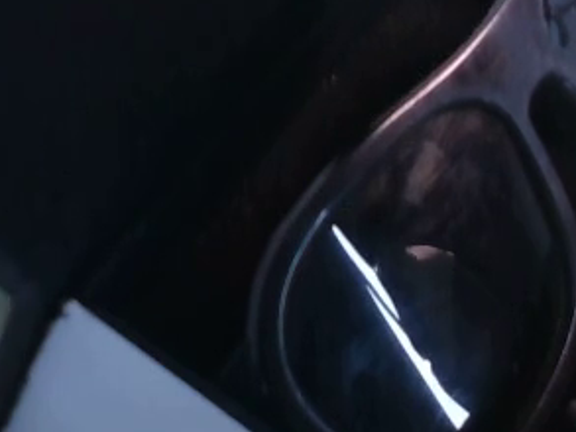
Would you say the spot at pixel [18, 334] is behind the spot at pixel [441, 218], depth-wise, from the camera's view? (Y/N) N.
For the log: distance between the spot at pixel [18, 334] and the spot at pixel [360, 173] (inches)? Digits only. 2
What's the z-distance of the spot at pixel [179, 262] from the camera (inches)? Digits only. 6
